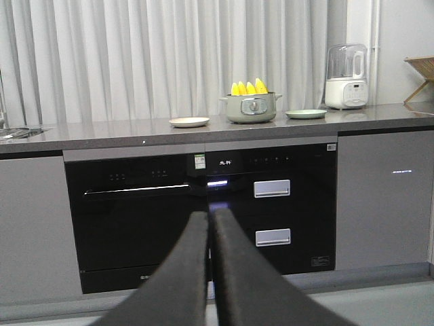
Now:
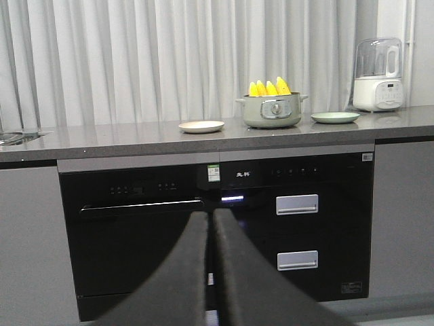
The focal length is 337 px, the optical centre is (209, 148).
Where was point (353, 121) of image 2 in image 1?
[321, 117]
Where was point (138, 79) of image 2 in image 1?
[132, 79]
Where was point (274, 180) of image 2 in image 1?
[252, 167]
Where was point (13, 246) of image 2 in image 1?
[24, 227]
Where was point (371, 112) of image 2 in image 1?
[340, 109]
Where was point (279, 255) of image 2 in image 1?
[257, 232]
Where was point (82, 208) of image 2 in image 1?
[85, 192]
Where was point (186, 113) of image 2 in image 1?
[176, 110]
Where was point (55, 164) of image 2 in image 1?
[61, 154]
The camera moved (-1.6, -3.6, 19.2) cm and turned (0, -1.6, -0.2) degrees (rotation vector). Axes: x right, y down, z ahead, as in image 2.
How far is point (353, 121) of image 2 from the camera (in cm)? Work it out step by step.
Same point in image 1: (321, 117)
Lens distortion: small
Without the rotation = (321, 117) rotated by (0, 1.6, 0.2) degrees = (332, 117)
Disparity in x = 332 - 353 = -21 px
Pixels from centre = 332 - 209 = 123 px
Depth = (focal length * move right - pixels from centre * move ahead) / disparity = (337 * (-1.6) - 123 * 19.2) / (-21) = (-539.2 - 2361.6) / (-21) = -2900.8 / (-21) = 138.1 cm
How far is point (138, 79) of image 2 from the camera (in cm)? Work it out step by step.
Same point in image 1: (132, 79)
Lens distortion: small
Without the rotation = (132, 79) rotated by (0, 1.6, 0.2) degrees = (142, 79)
Disparity in x = 142 - 138 = 4 px, too small to triangulate
Estimated depth: about 177.4 cm
